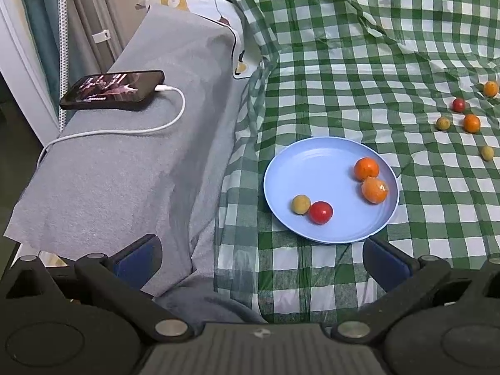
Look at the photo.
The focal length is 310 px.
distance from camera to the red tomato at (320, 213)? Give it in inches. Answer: approx. 15.8 inches
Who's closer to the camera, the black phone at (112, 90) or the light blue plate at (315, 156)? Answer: the black phone
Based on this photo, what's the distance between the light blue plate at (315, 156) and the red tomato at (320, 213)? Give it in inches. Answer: approx. 4.8 inches
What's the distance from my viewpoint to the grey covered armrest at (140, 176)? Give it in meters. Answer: approx. 0.319 meters
